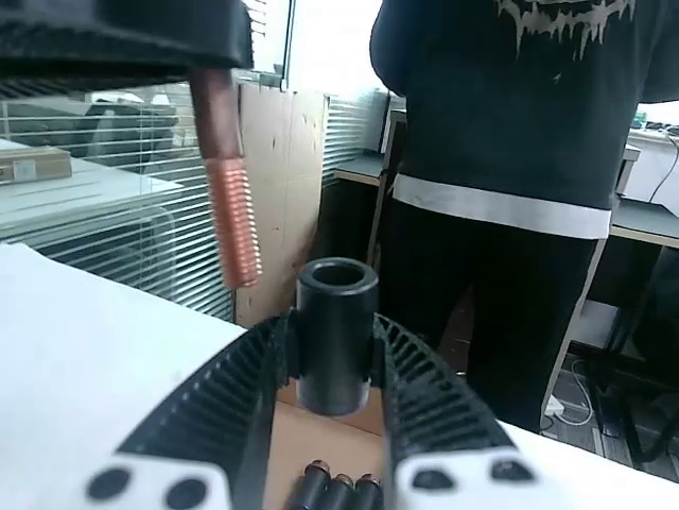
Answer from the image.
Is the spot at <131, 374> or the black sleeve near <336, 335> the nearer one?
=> the black sleeve near <336, 335>
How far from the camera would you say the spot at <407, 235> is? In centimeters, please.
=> around 96.5 centimeters
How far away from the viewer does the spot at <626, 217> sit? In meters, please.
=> around 1.664 meters
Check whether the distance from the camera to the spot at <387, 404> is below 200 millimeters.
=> yes
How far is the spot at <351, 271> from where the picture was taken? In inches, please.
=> around 5.5 inches
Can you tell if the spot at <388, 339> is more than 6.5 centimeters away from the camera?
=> yes
